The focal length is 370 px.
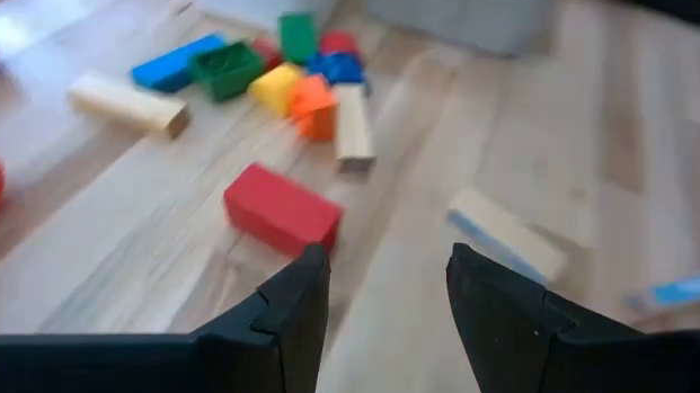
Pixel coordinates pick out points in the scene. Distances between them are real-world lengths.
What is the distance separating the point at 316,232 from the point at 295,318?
0.128m

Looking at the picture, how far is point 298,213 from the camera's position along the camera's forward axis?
198 mm

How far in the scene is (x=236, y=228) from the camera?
0.220m

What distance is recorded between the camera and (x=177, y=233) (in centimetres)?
21.2

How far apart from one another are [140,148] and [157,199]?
4.6 cm

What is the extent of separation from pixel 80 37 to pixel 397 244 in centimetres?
30.4

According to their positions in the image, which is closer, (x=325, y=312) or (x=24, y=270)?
(x=325, y=312)

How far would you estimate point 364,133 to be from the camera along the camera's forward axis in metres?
0.261

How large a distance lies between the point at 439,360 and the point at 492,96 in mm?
242

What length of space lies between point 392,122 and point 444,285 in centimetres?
13.7

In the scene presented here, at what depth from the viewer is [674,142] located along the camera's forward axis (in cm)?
33.3

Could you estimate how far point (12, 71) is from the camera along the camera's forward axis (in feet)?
0.874

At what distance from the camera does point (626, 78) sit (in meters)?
0.385

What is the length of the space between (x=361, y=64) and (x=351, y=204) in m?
0.142

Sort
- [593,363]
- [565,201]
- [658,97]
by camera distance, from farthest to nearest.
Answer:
[658,97], [565,201], [593,363]

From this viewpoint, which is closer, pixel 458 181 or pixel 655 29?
pixel 458 181

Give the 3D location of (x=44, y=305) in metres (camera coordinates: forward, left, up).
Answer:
(0.180, 0.152, -0.054)

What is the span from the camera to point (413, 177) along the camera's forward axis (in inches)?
10.33

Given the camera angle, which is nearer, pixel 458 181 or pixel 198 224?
pixel 198 224

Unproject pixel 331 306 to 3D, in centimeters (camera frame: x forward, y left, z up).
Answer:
(20.1, 1.0, -6.1)

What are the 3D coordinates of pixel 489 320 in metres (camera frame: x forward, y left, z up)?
(0.077, -0.030, -0.027)

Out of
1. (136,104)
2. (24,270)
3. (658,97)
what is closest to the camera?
(24,270)

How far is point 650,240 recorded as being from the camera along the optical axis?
261 mm
